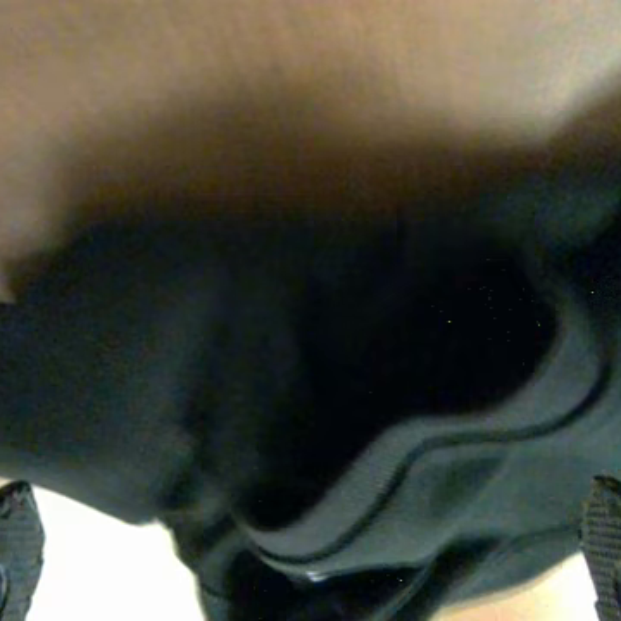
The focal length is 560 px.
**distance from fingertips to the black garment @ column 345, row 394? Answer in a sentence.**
The black garment sits 9.4 centimetres from the gripper's fingertips.

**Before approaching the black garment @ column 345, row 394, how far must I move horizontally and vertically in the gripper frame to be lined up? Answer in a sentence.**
The sideways and vertical offset from the gripper's axis to the black garment @ column 345, row 394 is 1.1 centimetres to the right and 3.6 centimetres down.

